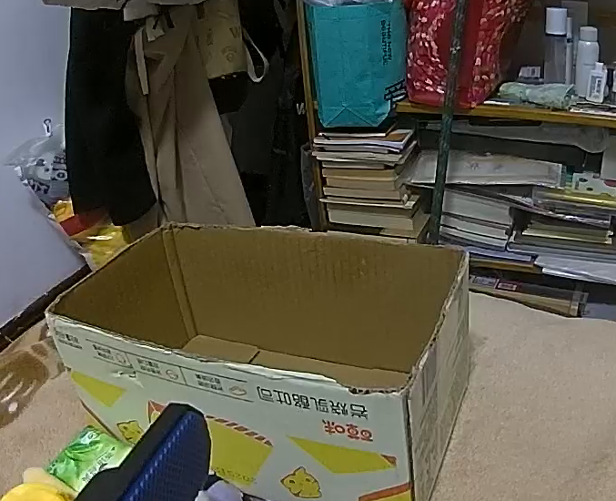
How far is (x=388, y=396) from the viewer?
24.0 centimetres

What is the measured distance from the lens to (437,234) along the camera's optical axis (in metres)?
1.048

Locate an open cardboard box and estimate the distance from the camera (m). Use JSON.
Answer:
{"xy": [268, 372], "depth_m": 0.264}

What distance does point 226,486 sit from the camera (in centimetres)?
31.1

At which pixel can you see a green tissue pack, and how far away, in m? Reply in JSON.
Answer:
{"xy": [86, 455], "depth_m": 0.339}

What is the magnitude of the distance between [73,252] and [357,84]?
864 millimetres

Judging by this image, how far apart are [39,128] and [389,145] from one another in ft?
2.726

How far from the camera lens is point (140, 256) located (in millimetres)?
426

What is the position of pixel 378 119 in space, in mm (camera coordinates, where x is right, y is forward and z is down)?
(130, 1048, -249)

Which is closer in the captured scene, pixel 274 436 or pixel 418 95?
pixel 274 436

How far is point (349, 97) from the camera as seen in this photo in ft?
3.420

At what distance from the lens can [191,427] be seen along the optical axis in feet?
0.347

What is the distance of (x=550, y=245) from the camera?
1059 millimetres

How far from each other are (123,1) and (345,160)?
54.4cm

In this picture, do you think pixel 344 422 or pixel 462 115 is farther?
pixel 462 115

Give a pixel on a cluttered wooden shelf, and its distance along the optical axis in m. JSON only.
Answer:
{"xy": [487, 80], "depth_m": 0.961}

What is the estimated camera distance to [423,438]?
0.885 ft

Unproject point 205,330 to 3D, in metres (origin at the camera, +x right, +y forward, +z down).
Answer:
(-0.093, 0.491, 0.069)

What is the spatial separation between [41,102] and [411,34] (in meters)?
0.866
